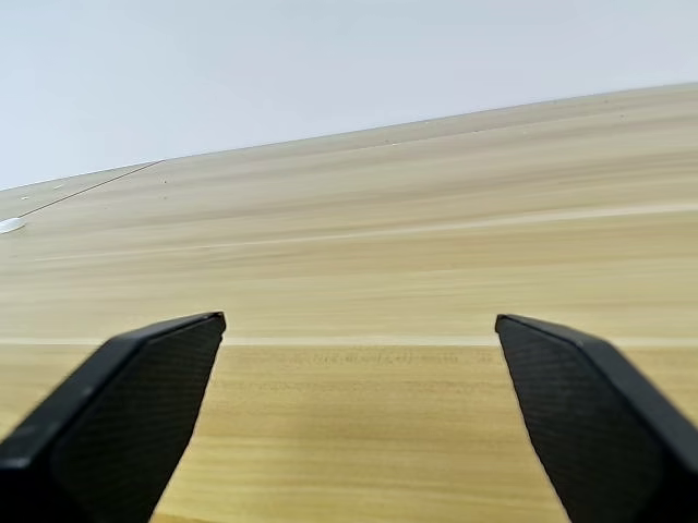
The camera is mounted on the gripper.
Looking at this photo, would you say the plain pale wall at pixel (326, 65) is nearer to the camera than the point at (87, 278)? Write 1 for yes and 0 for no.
0
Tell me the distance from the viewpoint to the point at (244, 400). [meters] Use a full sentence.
The estimated depth of the point at (244, 400) from the camera is 0.152 meters.
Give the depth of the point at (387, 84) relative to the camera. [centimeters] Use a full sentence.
The camera is separated from the point at (387, 84) by 51.0 centimeters.
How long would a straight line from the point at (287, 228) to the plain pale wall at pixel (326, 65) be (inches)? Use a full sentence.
Measured point to point, the point at (287, 228) and the plain pale wall at pixel (326, 65) are 13.6 inches apart.
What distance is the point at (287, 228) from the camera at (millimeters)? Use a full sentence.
Looking through the camera, the point at (287, 228) is about 303 millimeters away.
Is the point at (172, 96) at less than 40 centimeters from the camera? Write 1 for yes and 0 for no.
0
